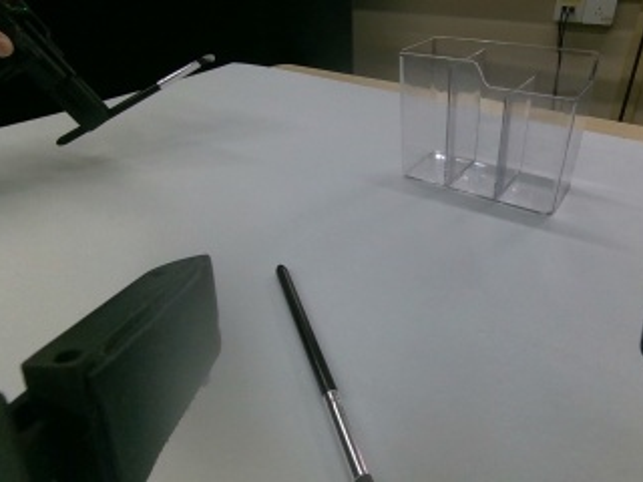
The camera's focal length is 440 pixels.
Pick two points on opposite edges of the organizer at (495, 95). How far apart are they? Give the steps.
Actual size ≈ 11.2 cm
Opposite edges: (469, 191), (502, 42)
Size in the image = √((502 − 469)² + (191 − 42)²) = 153 px
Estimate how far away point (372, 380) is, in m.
0.207
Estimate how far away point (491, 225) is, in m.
0.306
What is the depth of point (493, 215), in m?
0.315
